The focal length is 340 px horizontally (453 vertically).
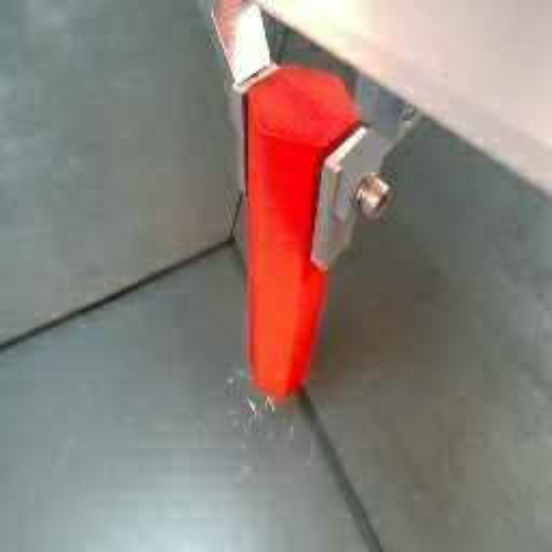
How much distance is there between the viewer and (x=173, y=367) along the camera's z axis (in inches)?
11.28

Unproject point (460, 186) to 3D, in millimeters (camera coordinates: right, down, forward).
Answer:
(125, -45, 219)

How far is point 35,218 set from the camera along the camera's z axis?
0.287 metres

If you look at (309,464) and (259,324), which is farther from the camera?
(309,464)

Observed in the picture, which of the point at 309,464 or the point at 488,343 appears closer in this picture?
the point at 488,343

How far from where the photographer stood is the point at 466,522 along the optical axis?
7.47 inches

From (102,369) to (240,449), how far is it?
129 millimetres

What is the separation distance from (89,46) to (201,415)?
10.06 inches

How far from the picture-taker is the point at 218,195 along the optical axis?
0.340 m

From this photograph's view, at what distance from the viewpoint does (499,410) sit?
0.620 feet

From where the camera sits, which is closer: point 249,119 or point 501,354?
point 249,119

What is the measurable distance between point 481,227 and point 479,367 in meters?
0.065

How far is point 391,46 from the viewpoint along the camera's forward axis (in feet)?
0.243

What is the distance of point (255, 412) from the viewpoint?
26.9 centimetres

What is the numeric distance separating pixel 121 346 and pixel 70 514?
0.332 feet

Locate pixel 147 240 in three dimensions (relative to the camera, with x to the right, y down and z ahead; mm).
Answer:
(-116, -27, 320)

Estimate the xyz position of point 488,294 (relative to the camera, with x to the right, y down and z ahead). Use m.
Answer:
(0.131, 0.007, 0.201)

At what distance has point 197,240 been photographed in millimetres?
337

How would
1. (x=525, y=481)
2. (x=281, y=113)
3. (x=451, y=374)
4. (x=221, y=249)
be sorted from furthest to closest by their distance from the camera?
(x=221, y=249) → (x=451, y=374) → (x=525, y=481) → (x=281, y=113)

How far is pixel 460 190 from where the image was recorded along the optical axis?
21.9cm

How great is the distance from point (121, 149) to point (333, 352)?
0.753 feet

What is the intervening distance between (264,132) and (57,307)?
0.868 feet

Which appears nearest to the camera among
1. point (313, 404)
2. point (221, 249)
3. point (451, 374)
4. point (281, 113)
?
point (281, 113)
